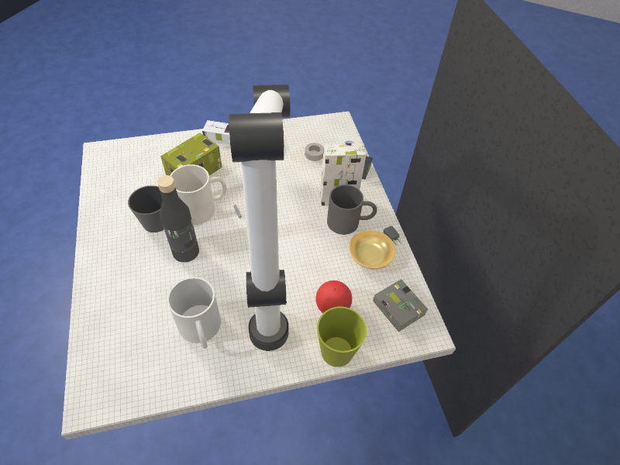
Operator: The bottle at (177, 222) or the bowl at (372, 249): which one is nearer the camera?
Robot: The bottle, it seems.
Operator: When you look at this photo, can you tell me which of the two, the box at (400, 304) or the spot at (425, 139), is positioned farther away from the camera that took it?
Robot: The spot at (425, 139) sits farther back.
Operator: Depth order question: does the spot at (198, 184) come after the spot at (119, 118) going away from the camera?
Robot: No
